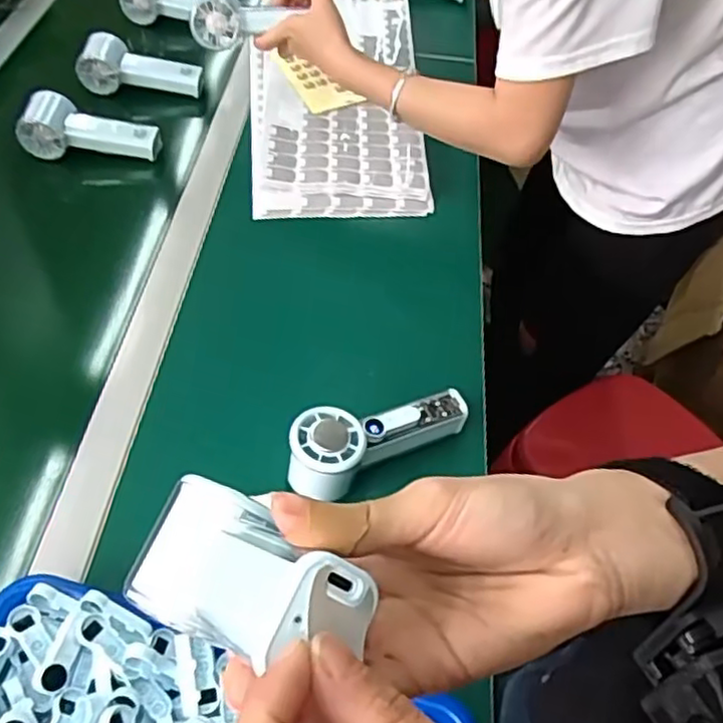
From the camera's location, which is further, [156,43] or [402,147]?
[156,43]

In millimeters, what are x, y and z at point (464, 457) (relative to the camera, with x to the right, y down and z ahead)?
(88, 82, 590)

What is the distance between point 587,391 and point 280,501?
0.886m

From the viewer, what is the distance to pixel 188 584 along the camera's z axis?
0.919 ft

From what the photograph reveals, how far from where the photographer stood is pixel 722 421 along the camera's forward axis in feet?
4.110

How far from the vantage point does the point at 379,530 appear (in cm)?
21.3

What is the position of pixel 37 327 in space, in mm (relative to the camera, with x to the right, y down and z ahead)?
(-686, -71, 1458)

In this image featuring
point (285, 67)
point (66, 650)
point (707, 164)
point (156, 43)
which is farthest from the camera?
point (156, 43)

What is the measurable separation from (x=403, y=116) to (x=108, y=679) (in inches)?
22.99

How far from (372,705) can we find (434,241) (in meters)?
0.674

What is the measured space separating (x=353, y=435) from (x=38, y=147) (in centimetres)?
55.8

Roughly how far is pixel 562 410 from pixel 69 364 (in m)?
1.106

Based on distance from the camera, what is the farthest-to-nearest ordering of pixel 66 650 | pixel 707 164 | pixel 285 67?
pixel 285 67 > pixel 707 164 > pixel 66 650

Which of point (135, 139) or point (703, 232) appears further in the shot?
point (703, 232)

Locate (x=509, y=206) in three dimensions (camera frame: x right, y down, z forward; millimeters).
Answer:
(212, -222, 984)

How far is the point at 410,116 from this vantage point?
730mm

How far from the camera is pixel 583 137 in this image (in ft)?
2.859

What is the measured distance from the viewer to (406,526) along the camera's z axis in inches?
8.53

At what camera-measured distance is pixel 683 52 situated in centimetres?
71.1

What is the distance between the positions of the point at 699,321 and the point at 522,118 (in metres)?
0.822

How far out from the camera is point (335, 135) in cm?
83.9

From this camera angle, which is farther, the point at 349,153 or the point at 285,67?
the point at 285,67

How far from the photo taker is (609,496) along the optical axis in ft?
0.781
